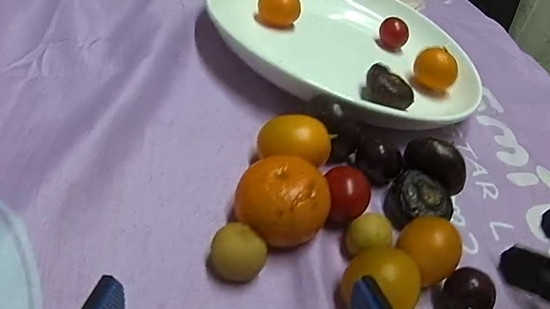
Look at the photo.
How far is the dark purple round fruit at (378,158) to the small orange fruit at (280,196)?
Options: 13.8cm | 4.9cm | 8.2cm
8.2cm
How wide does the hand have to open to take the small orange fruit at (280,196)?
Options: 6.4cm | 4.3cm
4.3cm
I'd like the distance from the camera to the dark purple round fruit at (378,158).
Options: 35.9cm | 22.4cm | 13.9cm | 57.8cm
22.4cm
